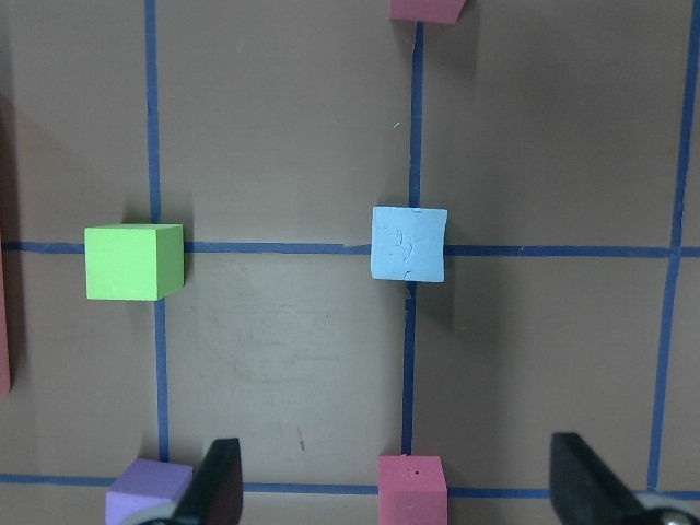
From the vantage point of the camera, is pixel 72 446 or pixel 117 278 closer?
pixel 117 278

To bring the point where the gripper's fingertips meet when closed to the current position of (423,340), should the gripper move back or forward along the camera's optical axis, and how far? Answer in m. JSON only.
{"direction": "forward", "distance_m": 0.323}

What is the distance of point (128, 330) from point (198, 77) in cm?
24.8

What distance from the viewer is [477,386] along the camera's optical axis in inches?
19.17

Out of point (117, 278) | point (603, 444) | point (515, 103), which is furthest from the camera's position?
point (603, 444)

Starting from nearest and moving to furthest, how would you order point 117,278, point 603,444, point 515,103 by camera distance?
point 117,278, point 515,103, point 603,444

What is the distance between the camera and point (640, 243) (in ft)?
1.528

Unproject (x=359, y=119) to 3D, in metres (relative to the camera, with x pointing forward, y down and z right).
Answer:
(0.460, -0.131, 0.006)

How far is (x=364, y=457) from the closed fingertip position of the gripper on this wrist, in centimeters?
36.4

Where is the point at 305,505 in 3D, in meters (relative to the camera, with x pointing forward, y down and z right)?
(0.506, 0.241, -0.047)

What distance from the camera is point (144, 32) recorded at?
456 millimetres

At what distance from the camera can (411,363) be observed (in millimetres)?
486

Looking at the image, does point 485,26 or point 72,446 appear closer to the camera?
point 485,26

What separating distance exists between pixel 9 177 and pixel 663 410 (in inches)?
25.94

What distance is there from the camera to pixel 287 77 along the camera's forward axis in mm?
457

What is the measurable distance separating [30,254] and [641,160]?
22.67 inches

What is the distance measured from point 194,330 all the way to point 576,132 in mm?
399

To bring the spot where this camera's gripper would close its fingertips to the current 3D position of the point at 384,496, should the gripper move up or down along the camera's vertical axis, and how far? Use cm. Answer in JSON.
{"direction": "down", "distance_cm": 14.4}

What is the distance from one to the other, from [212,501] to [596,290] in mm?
441

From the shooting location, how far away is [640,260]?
46.8cm

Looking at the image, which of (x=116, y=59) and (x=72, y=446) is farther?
(x=72, y=446)

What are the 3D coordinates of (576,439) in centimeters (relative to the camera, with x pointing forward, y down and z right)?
(13.9, 4.8, 6.1)

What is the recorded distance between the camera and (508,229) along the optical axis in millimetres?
468

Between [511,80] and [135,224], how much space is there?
364mm

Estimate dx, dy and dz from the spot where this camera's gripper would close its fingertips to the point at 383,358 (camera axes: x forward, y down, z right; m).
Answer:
(0.326, 0.032, 0.017)

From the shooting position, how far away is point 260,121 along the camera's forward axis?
18.22 inches

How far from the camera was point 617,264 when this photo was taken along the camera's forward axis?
1.537 ft
